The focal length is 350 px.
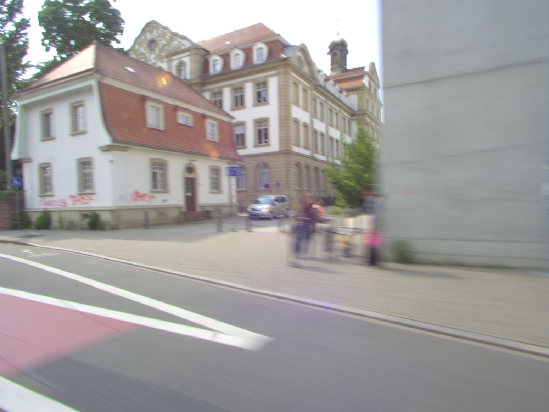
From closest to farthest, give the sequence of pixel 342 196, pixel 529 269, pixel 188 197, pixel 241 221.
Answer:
1. pixel 529 269
2. pixel 241 221
3. pixel 188 197
4. pixel 342 196

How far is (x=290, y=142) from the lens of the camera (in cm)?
3704

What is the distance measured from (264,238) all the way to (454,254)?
21.2 ft

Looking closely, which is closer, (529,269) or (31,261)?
(529,269)

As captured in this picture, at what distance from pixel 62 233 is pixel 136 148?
19.0 ft

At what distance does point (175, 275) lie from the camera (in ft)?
25.6

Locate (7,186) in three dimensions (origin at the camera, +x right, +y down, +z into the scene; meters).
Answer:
(-19.39, -1.38, 24.82)

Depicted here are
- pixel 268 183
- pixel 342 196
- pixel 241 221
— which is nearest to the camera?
pixel 241 221

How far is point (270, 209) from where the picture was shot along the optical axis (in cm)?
2343

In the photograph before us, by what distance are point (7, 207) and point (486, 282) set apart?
84.7 feet

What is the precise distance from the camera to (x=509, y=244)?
693cm

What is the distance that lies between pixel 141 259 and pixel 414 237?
23.6ft

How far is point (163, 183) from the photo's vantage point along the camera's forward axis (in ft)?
70.7

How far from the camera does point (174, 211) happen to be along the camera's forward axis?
2180cm

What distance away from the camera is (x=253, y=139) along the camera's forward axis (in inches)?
1531

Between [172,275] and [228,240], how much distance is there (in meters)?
4.58

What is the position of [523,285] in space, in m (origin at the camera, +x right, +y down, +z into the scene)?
(4.10, 1.27, 5.82)

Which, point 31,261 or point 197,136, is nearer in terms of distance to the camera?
point 31,261

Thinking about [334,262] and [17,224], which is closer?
[334,262]

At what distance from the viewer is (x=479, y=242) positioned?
7181 mm

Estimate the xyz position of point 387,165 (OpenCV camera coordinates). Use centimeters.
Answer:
(256, -88, 796)

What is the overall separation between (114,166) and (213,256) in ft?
36.9

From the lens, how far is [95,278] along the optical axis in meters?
7.33
